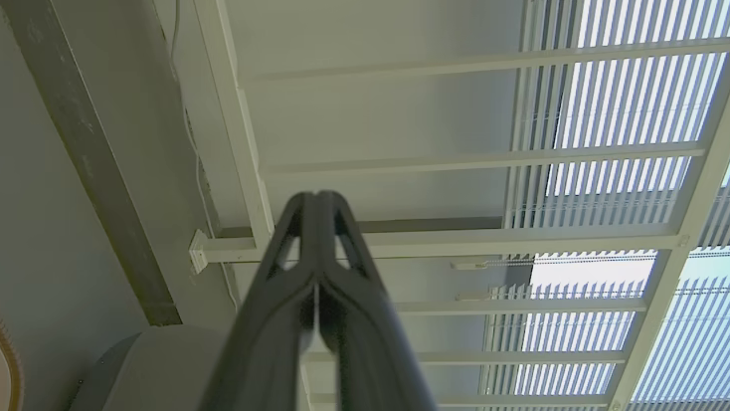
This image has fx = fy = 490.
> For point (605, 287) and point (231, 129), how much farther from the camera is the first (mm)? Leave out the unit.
338
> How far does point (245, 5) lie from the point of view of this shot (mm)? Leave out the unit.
939
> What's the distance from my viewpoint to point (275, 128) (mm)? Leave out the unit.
1092
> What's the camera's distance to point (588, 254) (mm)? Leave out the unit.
1118
